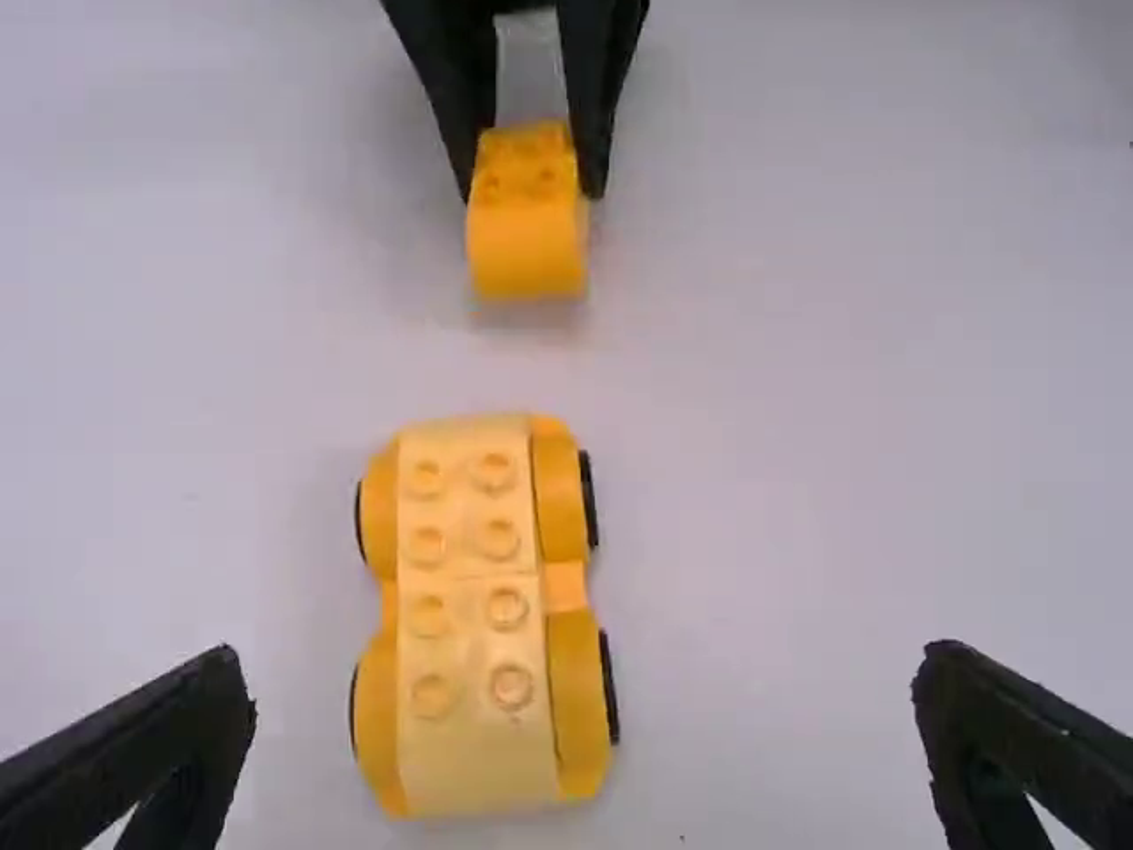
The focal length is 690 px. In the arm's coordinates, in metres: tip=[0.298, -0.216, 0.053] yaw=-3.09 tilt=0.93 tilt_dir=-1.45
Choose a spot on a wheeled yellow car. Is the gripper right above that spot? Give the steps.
Wheeled yellow car: pixel (475, 620)
Going straight down, the gripper lands at: (612, 718)
Error right in the image ≈ -0.029 m
Error up in the image ≈ 0.020 m
Image right, in the arm's axes = (cos(yaw), sin(yaw)) = (cos(-3.09), sin(-3.09)) = (-0.999, -0.052)
Image up, in the arm's axes = (-sin(yaw), cos(yaw)) = (0.052, -0.999)
Move = error right × image right + error up × image up = -0.029 × (-0.999, -0.052) + 0.020 × (0.052, -0.999) = (0.030, -0.018) m
Goal = tip + move = (0.298, -0.216) + (0.030, -0.018) = (0.328, -0.234) m
Distance to move = √(0.030² + (-0.018)²) = 0.035 m
Lined up (within 0.02 m)? 0.035 ≥ 0.02, so no
